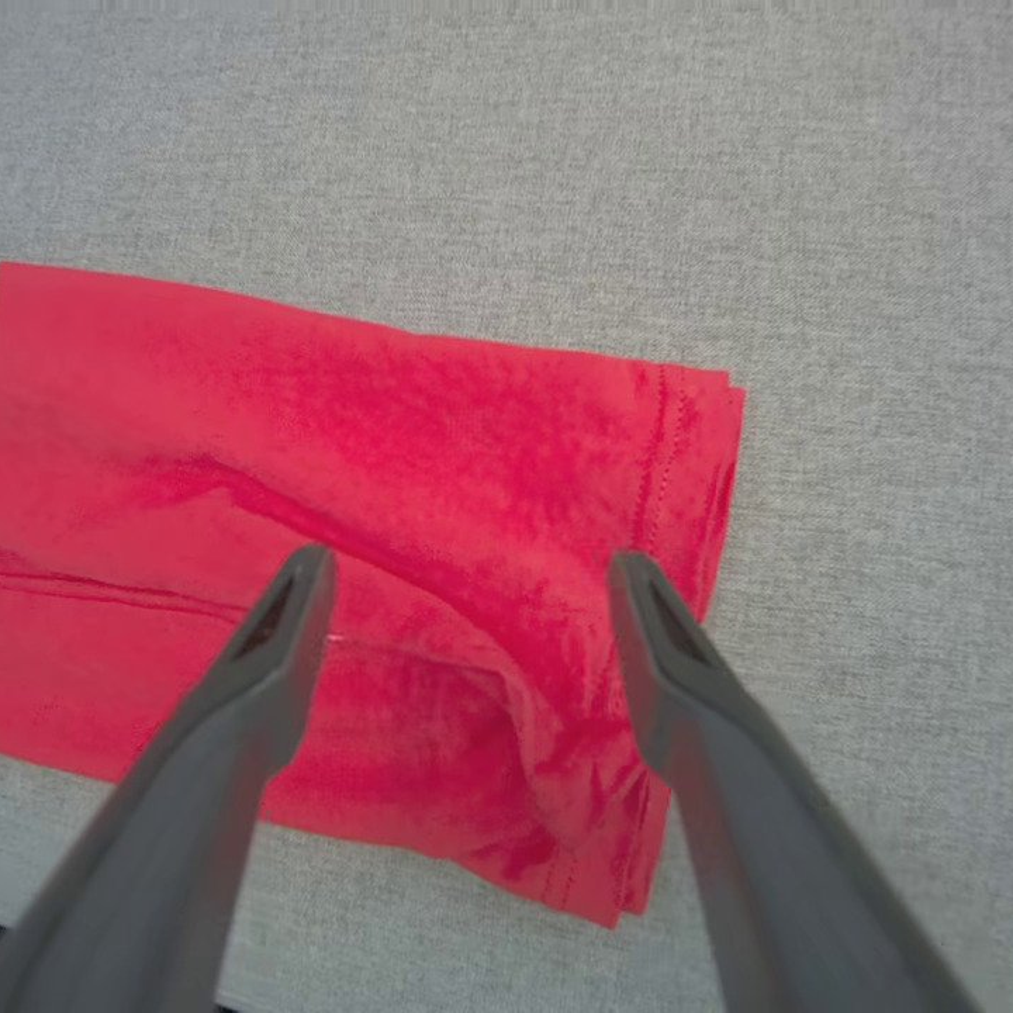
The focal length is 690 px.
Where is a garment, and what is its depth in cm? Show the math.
Pixel: (61, 441)
Edge pixels: (68, 769), (149, 280)
Size in pixels = √((149 − 68)² + (769 − 280)²) = 496 px
Real size ≈ 15.4 cm
Depth = focal length × real size / size in pixels = 690 × 15.4 / 496 = 21.4 cm
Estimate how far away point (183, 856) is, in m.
0.063
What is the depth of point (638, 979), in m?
0.176
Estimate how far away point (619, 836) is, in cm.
17.0
